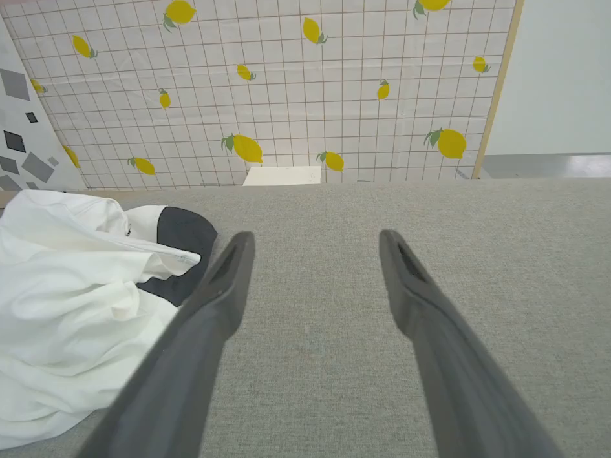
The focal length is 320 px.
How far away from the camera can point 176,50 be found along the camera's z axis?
2.431 feet

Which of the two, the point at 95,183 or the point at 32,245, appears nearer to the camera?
the point at 32,245

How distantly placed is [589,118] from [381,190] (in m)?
0.982

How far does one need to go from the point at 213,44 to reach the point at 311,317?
72.8 cm

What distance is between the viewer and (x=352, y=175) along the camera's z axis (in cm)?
91.4

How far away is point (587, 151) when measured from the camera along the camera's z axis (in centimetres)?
100.6

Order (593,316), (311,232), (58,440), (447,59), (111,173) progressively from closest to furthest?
(58,440)
(593,316)
(311,232)
(447,59)
(111,173)

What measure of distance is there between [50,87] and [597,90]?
5.021 ft

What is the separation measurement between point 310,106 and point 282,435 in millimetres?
756

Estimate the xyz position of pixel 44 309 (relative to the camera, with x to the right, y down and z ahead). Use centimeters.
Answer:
(-16.1, 5.0, 19.3)

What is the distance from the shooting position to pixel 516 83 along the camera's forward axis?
2.931 ft

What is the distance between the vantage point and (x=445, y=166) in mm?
885

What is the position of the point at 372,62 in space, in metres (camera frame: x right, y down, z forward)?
(0.155, -0.391, 0.737)

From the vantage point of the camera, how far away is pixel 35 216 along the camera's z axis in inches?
8.66

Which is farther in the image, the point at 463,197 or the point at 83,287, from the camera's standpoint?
the point at 463,197

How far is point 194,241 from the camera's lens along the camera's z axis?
12.04 inches

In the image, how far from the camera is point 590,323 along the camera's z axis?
23.5 centimetres

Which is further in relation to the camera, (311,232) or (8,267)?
(311,232)

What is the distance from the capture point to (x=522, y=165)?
3.436 feet

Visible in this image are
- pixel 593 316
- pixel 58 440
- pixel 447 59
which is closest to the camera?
pixel 58 440

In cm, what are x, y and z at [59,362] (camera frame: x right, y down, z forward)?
(-15.8, 8.6, 20.0)

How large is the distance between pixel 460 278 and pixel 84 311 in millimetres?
284

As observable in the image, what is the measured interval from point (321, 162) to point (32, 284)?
772 millimetres
